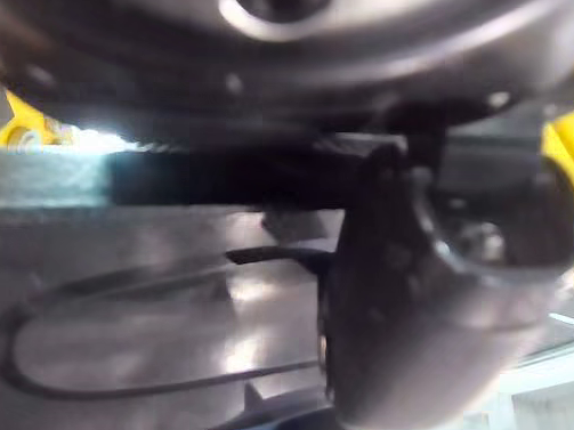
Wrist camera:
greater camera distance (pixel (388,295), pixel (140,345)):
pixel (140,345)
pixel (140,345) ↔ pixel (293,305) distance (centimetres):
4.3
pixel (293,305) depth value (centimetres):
9.8
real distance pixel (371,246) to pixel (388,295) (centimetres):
0.9
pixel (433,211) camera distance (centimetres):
5.4
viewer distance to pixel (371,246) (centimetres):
6.4
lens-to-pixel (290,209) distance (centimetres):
7.7
